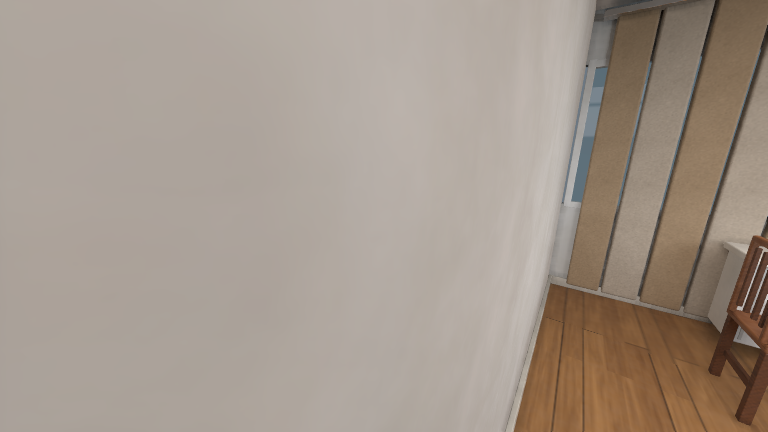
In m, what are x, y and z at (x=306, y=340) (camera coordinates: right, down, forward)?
(-0.041, 0.066, 0.144)

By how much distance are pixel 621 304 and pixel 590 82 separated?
2.104m

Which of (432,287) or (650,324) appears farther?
(650,324)

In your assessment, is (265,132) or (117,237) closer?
(117,237)

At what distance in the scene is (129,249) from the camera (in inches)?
3.15

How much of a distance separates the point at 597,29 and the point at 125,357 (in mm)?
3525

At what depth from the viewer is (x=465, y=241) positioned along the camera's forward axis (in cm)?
34.6

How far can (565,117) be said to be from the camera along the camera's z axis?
4.717ft

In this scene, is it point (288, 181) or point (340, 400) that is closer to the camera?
point (288, 181)

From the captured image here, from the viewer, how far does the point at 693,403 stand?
156.0cm

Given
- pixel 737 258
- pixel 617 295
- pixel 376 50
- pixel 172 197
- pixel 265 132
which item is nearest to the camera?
pixel 172 197

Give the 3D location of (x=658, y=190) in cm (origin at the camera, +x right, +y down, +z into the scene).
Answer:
(236.8, -22.0, 235.7)

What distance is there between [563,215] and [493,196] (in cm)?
294.0

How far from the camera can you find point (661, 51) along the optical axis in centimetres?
220.8

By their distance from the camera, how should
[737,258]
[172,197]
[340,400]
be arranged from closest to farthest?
[172,197] → [340,400] → [737,258]

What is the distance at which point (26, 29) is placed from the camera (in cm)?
6.0

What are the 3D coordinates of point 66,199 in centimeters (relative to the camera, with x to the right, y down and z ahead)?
(-8.0, -0.4, 6.9)

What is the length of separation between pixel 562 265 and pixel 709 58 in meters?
2.000

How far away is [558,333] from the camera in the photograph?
214.4cm

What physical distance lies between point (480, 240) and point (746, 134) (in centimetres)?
309.7

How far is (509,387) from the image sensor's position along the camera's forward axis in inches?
46.75

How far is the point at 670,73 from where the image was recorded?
2.200m

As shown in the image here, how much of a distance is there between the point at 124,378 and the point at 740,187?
3.466 meters
